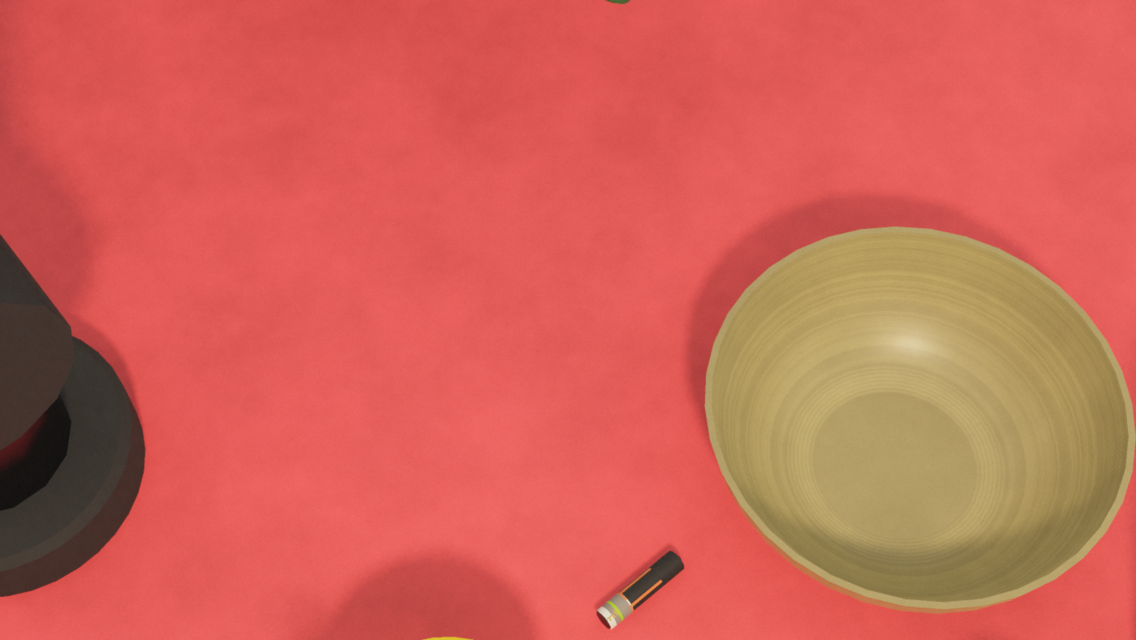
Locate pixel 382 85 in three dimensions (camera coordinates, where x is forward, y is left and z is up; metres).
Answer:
(0.866, 0.100, 0.126)

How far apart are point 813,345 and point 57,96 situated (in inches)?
16.64

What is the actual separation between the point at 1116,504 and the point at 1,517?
18.77 inches

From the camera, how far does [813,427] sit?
758 millimetres

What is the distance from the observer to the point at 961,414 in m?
0.761

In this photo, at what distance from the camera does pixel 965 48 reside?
879mm

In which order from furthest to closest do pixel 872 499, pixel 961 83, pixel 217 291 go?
pixel 961 83 > pixel 217 291 > pixel 872 499

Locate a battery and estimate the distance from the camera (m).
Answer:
(640, 590), 0.712 m

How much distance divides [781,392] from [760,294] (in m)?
0.053

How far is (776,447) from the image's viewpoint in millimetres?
747

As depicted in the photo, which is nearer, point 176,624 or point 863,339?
point 176,624

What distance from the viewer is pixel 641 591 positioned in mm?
711

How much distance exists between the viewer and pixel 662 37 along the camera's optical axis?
0.883 meters

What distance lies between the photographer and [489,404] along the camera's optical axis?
2.524ft

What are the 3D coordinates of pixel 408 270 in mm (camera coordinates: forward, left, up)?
(807, 80, 25)

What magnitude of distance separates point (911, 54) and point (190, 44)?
1.290ft

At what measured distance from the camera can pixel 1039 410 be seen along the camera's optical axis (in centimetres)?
74.4

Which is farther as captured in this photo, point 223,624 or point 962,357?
point 962,357
